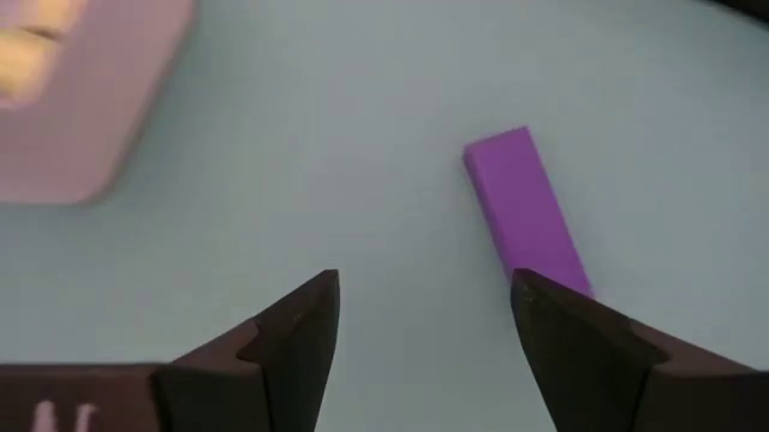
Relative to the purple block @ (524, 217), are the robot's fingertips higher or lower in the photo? Lower.
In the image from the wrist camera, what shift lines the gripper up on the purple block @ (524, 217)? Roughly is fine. Right: 39 millimeters; up: 6 millimeters.
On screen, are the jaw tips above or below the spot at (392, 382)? Above.
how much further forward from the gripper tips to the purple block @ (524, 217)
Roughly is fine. 37 millimeters.
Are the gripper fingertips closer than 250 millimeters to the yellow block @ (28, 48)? Yes.
